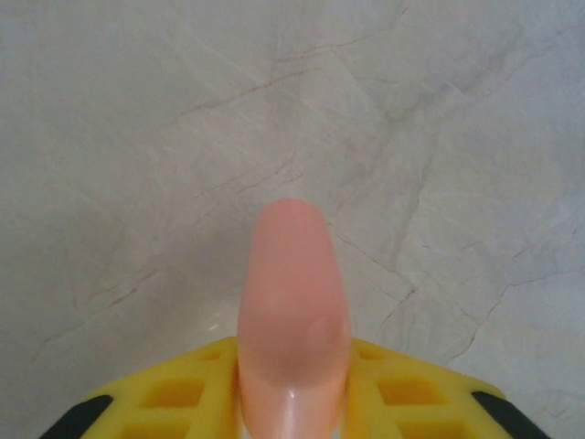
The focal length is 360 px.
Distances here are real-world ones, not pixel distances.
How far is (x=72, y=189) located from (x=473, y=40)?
0.740 ft

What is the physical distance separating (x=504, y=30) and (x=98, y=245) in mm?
265

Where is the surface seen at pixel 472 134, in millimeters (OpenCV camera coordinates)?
(105, -49, 203)

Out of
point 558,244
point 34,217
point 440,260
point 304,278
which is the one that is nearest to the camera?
point 304,278

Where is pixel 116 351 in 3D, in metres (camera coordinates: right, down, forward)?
(-0.051, 0.039, 0.106)

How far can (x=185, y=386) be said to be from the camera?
0.066 meters

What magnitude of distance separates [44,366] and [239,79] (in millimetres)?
110

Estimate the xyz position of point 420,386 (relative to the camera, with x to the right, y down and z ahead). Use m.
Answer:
(0.024, 0.030, 0.065)

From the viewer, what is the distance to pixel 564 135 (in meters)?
0.262

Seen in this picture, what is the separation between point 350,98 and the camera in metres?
0.158

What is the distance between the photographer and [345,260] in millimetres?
151

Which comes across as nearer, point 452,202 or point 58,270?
point 58,270

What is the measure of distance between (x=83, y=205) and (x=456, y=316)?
17.8 cm

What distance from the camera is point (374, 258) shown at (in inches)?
6.28

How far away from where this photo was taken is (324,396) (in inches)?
2.42

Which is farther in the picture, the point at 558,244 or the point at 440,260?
the point at 558,244

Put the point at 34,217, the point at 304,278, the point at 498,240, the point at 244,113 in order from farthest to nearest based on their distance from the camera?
the point at 498,240 → the point at 244,113 → the point at 34,217 → the point at 304,278

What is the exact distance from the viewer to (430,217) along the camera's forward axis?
181 millimetres

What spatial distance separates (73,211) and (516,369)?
0.245 m

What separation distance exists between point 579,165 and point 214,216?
291 mm

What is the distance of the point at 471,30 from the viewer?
0.689 ft

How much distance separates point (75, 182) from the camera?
103 mm
